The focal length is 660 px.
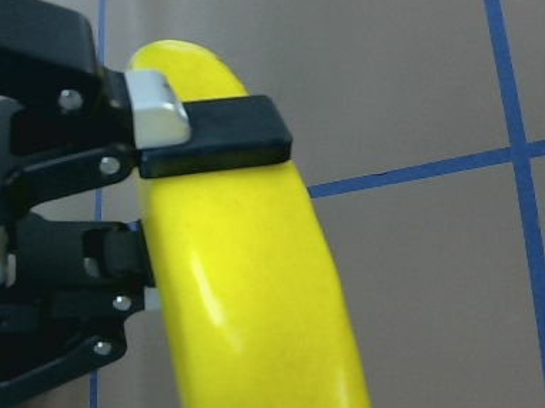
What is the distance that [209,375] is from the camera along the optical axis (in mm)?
134

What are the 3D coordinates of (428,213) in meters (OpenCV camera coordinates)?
(0.105, 0.006, 0.459)

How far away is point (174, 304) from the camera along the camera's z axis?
0.468 ft

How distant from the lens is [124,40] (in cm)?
67.0

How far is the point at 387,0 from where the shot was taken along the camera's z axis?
19.77 inches

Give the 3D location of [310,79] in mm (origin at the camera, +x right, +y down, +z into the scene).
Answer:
(30, -101, 531)

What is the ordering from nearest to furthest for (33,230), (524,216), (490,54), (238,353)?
1. (238,353)
2. (33,230)
3. (524,216)
4. (490,54)

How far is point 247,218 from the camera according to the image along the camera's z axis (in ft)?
0.49

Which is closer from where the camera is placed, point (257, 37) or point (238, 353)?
point (238, 353)

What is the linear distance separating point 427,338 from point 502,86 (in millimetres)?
173

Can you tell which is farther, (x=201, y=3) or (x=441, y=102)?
(x=201, y=3)

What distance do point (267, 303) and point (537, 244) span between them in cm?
32.2

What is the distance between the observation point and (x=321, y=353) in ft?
0.45

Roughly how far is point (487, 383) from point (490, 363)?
0.040 feet

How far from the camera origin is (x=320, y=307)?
14.3 cm

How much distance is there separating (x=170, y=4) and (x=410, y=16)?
0.844 feet

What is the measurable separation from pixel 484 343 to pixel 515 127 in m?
0.14

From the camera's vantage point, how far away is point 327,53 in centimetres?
52.5

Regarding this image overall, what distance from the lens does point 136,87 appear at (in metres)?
0.16

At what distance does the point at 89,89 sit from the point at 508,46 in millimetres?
371

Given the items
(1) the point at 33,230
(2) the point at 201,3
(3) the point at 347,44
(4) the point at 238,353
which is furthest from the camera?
(2) the point at 201,3

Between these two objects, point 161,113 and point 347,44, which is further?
point 347,44

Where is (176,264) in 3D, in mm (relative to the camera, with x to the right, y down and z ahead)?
(-21, 13, 144)
